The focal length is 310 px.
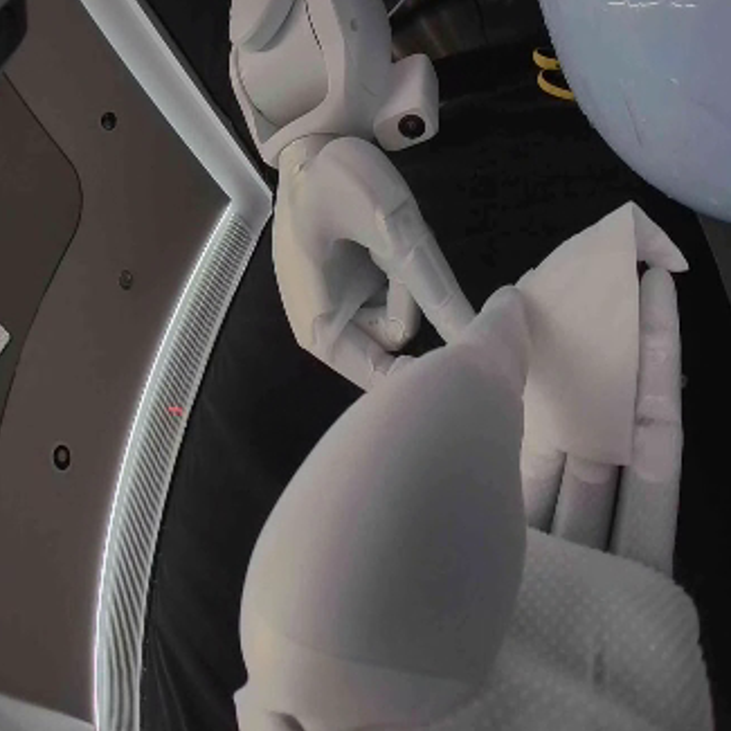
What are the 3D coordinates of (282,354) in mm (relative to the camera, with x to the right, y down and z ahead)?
(-276, -29, 1007)

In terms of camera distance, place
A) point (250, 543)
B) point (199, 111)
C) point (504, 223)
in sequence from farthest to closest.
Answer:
1. point (199, 111)
2. point (250, 543)
3. point (504, 223)

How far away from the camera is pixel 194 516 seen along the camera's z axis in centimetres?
98.3

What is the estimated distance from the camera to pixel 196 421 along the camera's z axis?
1197mm

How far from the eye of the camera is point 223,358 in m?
1.244

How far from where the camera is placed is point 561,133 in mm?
497

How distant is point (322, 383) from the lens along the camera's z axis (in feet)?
2.769

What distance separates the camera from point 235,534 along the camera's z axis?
0.839 meters

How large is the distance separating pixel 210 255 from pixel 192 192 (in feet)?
0.829

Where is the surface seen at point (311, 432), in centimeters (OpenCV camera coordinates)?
(-14.5, 14.1, 80.6)

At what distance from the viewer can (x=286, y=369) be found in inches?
37.89

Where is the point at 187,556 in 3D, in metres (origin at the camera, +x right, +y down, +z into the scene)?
(-0.646, 0.519, 0.924)

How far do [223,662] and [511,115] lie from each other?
4.617 feet

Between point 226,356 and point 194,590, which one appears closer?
point 194,590

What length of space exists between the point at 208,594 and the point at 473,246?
3.556 ft

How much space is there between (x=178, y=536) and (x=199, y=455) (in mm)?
258

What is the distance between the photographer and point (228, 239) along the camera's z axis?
139.6cm

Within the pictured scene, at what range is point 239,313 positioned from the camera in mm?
1306

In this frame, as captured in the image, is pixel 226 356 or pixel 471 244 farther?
pixel 226 356

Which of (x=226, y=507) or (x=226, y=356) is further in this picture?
(x=226, y=356)

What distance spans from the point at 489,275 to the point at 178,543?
4.057 feet

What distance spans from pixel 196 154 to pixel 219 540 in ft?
4.205

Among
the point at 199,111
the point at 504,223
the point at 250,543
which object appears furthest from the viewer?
the point at 199,111
